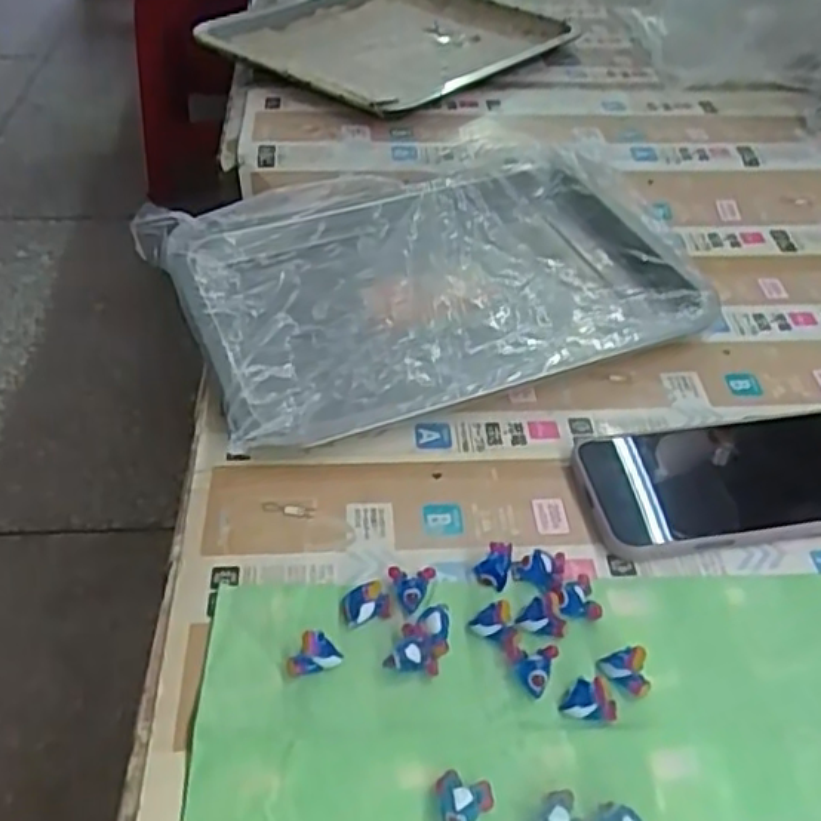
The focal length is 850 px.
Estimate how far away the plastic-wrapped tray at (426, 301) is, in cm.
54.2
